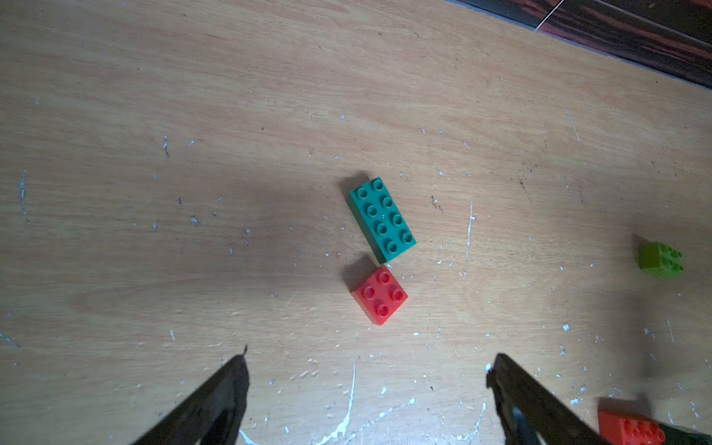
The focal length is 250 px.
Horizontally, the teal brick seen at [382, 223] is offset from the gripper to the right.
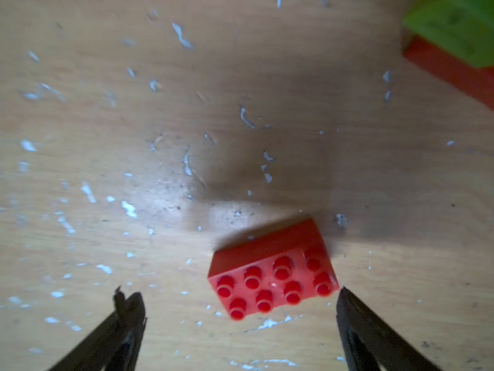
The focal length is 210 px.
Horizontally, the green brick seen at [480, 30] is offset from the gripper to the right.
